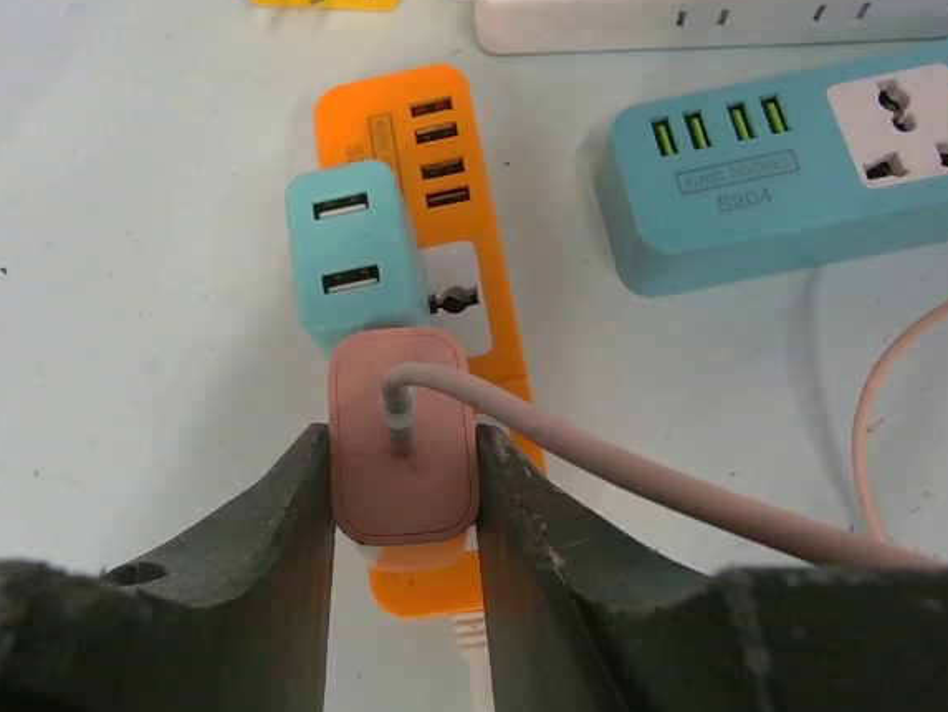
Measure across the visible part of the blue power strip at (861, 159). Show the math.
Physical size ≈ 5.5 cm
Endpoints: (843, 64), (880, 252)
Size in the image = √((880 − 843)² + (252 − 64)²) = 192 px
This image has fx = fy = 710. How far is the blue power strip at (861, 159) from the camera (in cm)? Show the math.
Distance = focal length × physical size / size in the image = 710 × 5.5 / 192 = 20.3 cm
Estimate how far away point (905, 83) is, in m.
0.197
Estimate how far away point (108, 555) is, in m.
0.219
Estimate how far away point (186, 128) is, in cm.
26.2
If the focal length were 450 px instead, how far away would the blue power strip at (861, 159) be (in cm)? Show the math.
Distance = focal length × physical size / size in the image = 450 × 5.5 / 192 = 12.9 cm
